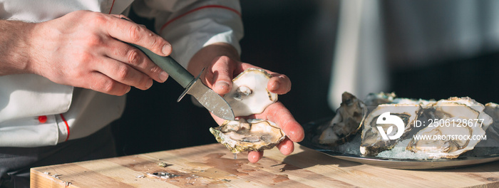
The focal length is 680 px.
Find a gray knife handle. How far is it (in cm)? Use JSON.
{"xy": [169, 66], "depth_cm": 79.1}
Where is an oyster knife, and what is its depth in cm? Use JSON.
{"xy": [191, 85], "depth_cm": 78.7}
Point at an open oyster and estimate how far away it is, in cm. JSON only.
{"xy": [452, 129], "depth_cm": 80.5}
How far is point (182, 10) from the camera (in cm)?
108.3
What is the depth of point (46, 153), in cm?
94.1
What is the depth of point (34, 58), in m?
0.811
